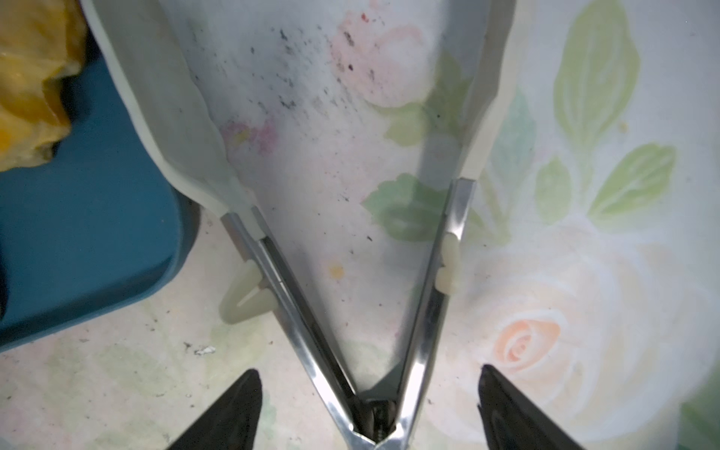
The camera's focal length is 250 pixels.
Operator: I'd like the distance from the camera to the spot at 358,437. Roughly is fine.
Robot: Approx. 13 centimetres
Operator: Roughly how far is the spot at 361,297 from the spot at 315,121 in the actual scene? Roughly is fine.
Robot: Approx. 8 centimetres
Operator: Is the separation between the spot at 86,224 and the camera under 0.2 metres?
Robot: Yes
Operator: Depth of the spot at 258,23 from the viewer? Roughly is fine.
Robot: Approx. 11 centimetres
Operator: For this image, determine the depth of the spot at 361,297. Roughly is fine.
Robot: Approx. 12 centimetres
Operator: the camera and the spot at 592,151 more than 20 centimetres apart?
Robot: No
